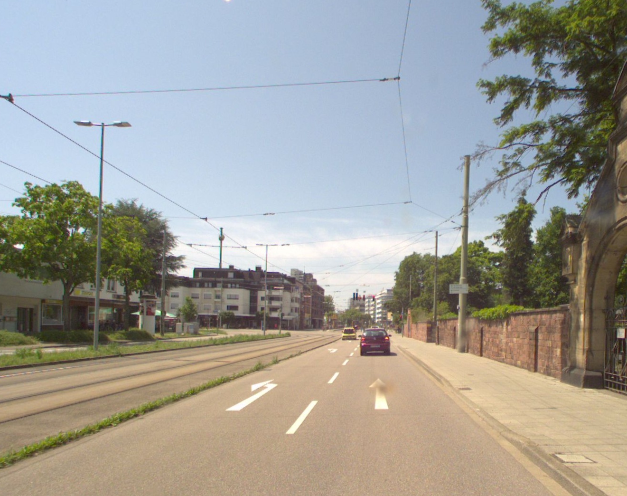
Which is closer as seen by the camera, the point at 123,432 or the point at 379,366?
the point at 123,432

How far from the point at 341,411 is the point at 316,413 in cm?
48

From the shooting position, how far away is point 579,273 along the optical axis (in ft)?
34.2

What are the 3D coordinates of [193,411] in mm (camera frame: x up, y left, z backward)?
(-3064, 2222, -8718)

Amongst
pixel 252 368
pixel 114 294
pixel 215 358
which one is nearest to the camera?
pixel 252 368

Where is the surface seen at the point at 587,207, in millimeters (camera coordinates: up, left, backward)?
(916, -6249, -10021)

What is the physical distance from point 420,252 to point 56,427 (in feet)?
243

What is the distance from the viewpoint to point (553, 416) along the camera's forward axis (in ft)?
21.7

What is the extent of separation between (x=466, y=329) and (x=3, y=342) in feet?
85.0

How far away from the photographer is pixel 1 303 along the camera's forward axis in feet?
134

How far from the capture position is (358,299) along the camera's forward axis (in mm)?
65045

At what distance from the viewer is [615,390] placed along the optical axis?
29.5ft

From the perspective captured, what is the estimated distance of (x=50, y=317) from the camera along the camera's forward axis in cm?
5048

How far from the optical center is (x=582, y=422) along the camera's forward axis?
6.12 metres

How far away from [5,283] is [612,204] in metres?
42.1

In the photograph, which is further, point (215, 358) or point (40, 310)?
point (40, 310)

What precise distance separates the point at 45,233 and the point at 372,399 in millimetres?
30112

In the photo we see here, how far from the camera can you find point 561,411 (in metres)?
7.02

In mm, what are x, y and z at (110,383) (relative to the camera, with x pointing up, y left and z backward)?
(-3543, 5212, -12438)

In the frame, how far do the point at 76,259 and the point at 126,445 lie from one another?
98.1ft

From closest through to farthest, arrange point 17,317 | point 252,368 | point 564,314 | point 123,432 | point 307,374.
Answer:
point 123,432, point 564,314, point 307,374, point 252,368, point 17,317

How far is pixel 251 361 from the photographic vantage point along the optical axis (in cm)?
1946
